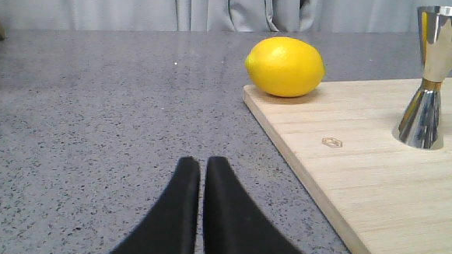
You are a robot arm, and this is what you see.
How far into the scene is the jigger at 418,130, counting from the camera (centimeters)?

33.1 centimeters

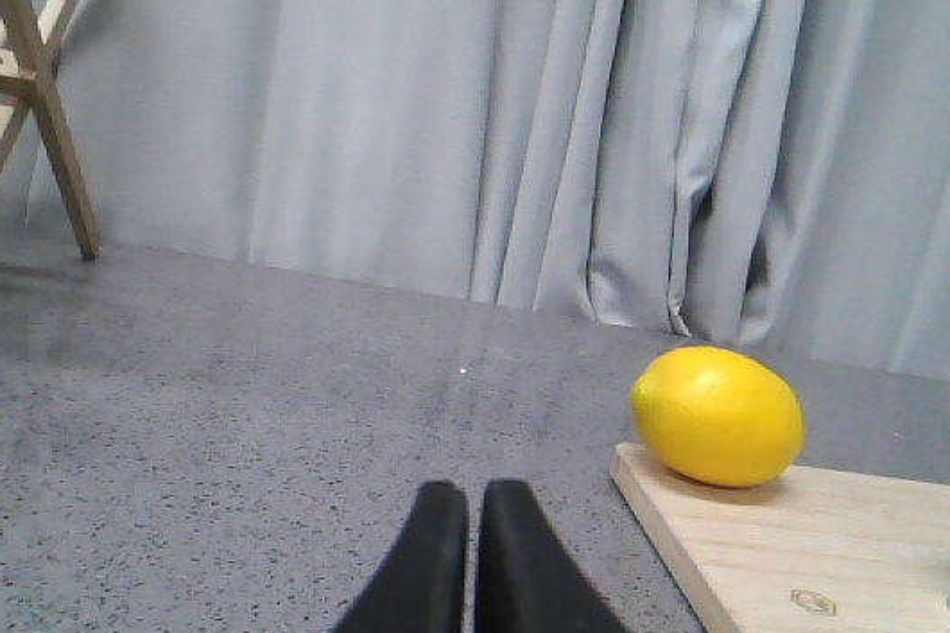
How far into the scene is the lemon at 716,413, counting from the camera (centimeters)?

39.8 centimeters

